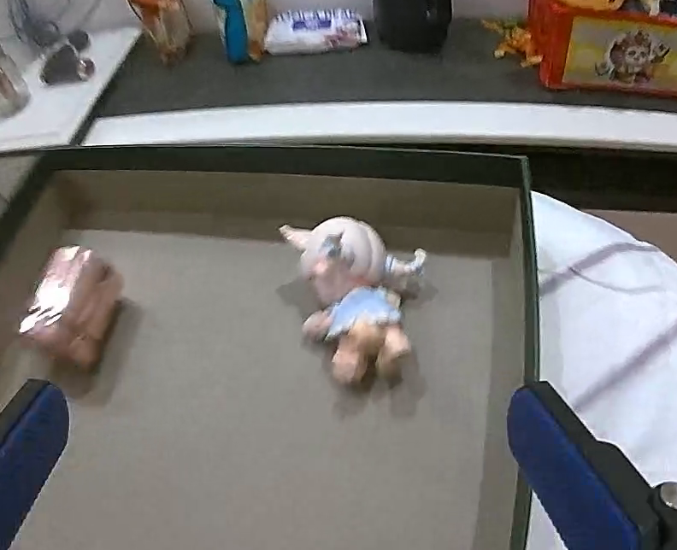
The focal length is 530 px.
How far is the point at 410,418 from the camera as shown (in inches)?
8.93

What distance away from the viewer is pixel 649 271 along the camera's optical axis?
256mm

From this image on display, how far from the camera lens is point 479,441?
0.217 meters

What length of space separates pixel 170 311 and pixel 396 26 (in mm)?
777

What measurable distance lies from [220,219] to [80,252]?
0.269 ft

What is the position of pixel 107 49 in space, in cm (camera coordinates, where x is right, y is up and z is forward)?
(-49.4, 48.5, 98.6)

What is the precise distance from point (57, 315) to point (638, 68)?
2.986ft

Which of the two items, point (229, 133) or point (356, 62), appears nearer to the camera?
point (229, 133)

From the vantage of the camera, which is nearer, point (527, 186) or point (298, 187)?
point (527, 186)

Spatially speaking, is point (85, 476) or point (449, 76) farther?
point (449, 76)

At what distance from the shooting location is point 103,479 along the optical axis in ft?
0.725

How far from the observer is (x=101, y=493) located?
0.711 feet

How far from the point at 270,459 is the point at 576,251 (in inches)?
7.40

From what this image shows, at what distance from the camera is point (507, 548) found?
157 millimetres

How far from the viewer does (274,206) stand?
282 millimetres

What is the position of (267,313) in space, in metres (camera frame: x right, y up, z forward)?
(-0.036, -0.020, 0.265)

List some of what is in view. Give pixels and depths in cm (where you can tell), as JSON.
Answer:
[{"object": "shallow dark-rimmed grey tray", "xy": [523, 336]}, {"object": "small pink-and-blue doll figurine", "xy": [356, 301], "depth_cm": 23.2}]

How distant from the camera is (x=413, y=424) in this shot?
0.739 feet
